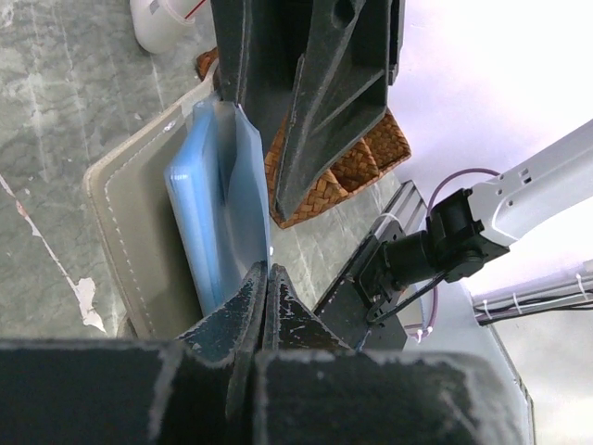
Input: What's the depth to the spot at [301, 181]? Answer in centimetres.
Output: The camera is 16.8 centimetres from the spot at [301, 181].
Input: What's the depth to the spot at [294, 124]? Answer in centimetres.
Output: The camera is 15.5 centimetres from the spot at [294, 124].
Input: What's the depth to the spot at [556, 376]? Answer in centimetres.
Output: The camera is 89.5 centimetres from the spot at [556, 376].
Input: What's the depth to the spot at [260, 38]? Answer in centimetres.
Output: The camera is 16.1 centimetres from the spot at [260, 38].
Input: What's the depth to the spot at [344, 103]? Answer in centimetres.
Output: The camera is 17.0 centimetres from the spot at [344, 103].
Input: What's the depth to the spot at [246, 60]? Answer in centimetres.
Output: The camera is 15.6 centimetres from the spot at [246, 60].
Input: Distance of the spot at [520, 238] from the lens? Answer in centimetres.
Output: I'd say 43.3 centimetres.
